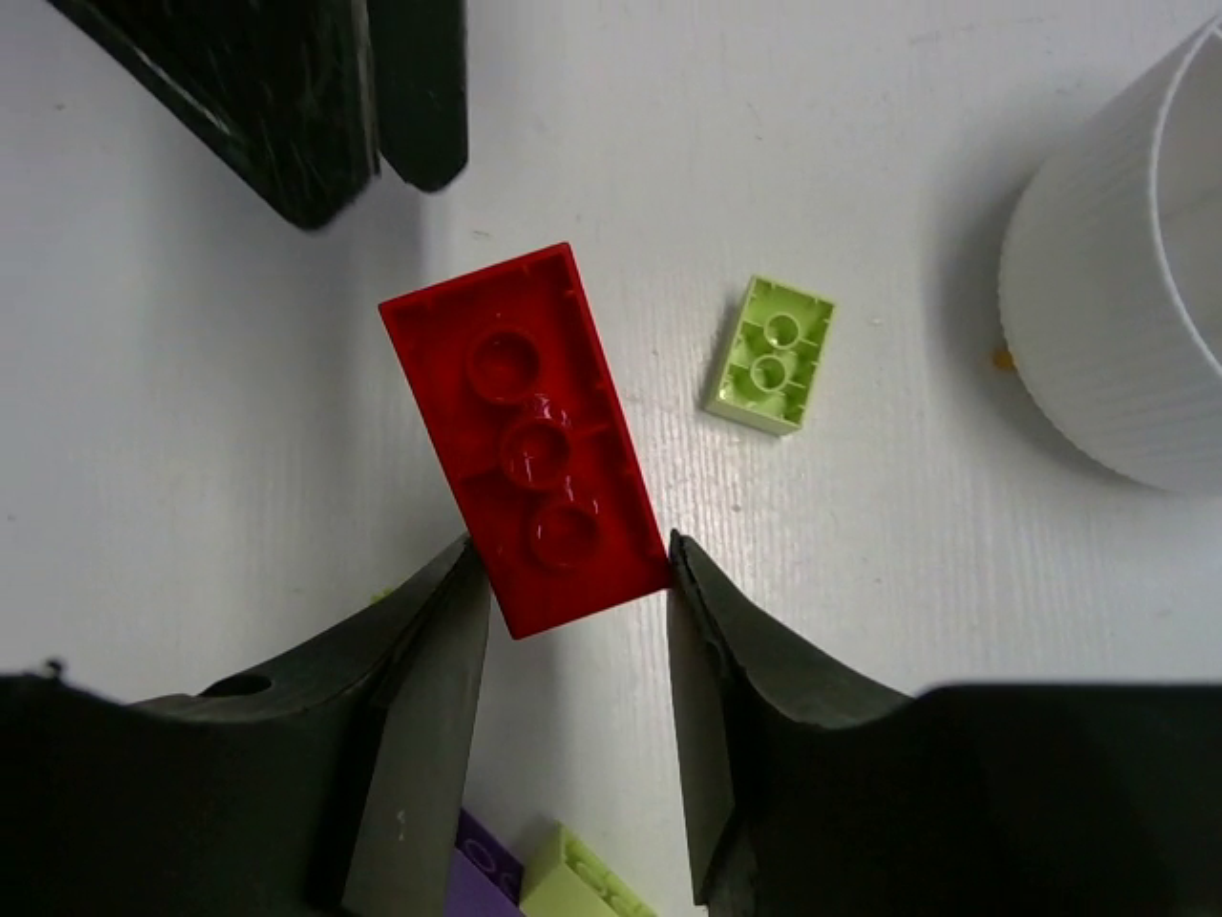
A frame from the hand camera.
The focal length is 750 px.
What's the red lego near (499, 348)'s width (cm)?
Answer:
3.1 centimetres
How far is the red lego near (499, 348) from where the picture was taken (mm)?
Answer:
122 millimetres
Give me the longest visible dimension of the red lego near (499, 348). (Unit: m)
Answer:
0.062 metres
